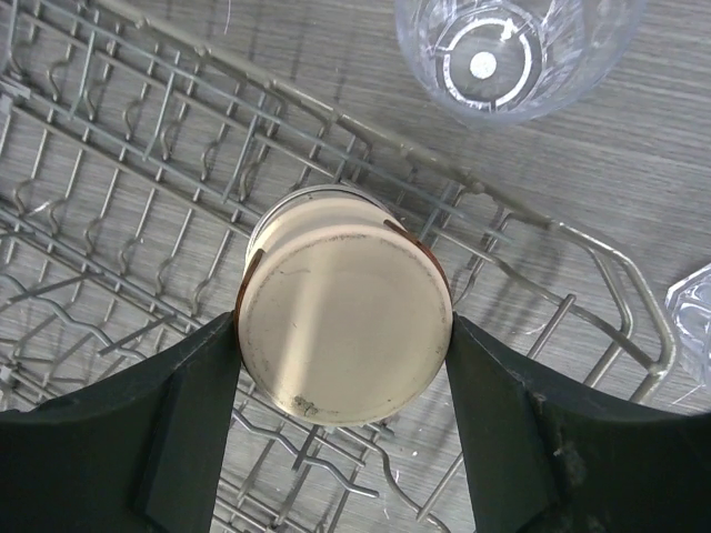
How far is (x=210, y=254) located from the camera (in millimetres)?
287

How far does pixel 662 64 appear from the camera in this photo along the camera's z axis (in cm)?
22.0

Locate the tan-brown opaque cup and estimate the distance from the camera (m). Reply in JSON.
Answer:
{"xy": [346, 334], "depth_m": 0.125}

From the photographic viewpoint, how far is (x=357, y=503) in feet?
0.986

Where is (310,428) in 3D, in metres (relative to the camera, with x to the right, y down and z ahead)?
(-0.027, 0.107, 0.297)

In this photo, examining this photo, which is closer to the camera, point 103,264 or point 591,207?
point 591,207

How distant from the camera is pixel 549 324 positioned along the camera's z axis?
254mm

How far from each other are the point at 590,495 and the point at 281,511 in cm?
29.6

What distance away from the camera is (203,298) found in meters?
0.293

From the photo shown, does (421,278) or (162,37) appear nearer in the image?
(421,278)

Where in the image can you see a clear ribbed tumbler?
(506, 50)

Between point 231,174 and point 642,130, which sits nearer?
point 642,130

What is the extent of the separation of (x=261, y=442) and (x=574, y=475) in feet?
0.903

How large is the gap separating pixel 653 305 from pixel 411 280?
0.194 metres

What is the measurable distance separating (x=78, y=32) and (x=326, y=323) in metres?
0.279

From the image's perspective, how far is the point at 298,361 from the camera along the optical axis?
126mm

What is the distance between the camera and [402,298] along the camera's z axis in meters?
0.124

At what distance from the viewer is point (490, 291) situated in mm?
257

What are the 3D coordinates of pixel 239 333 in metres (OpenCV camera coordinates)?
(-0.032, 0.018, 0.125)
